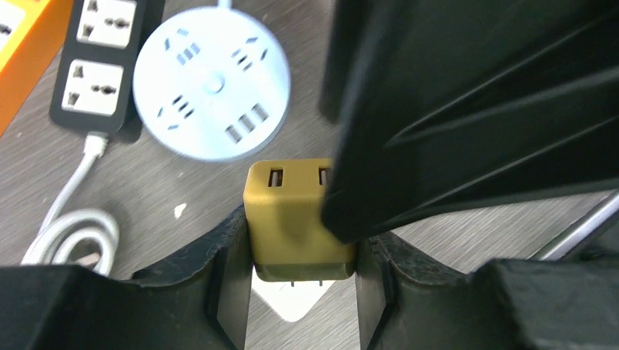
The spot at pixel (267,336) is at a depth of 24.7 cm.
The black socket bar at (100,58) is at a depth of 22.6 cm.
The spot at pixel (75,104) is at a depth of 22.1 cm.
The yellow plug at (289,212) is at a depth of 11.2 cm.
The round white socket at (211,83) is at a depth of 23.0 cm.
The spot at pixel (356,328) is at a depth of 25.5 cm.
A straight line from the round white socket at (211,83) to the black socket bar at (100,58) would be 7.7 cm long.
